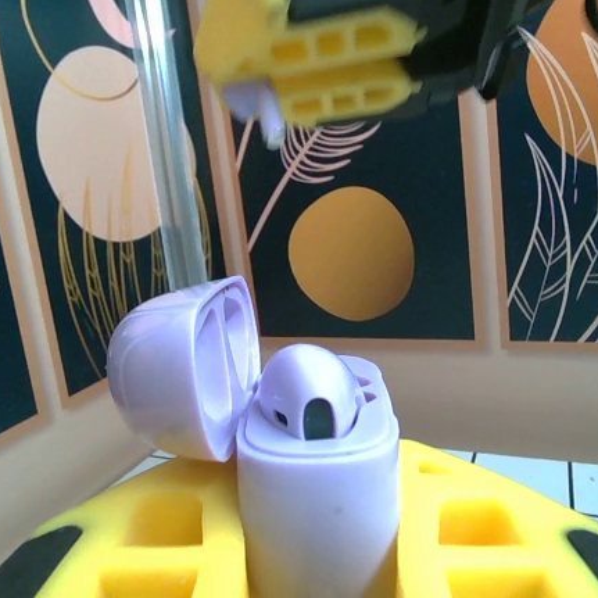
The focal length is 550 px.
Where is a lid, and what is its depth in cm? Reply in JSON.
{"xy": [185, 351], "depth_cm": 7.0}
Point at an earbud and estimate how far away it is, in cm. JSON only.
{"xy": [311, 396], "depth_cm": 6.7}
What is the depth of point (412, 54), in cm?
17.1
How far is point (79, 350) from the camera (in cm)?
65.5
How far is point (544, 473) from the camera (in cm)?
57.6
